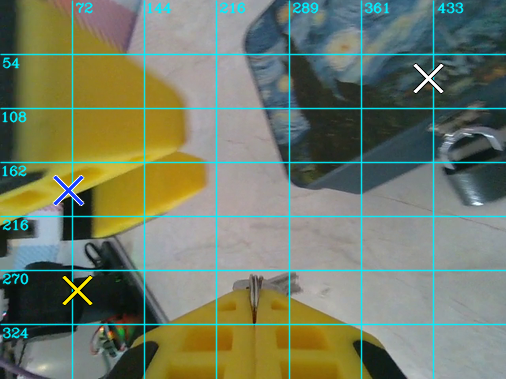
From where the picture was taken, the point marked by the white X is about 13.6 centimeters away.
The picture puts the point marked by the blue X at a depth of 7.2 centimeters.
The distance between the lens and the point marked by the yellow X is 40.2 centimeters.
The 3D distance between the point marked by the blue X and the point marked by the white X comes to 14.6 centimeters.
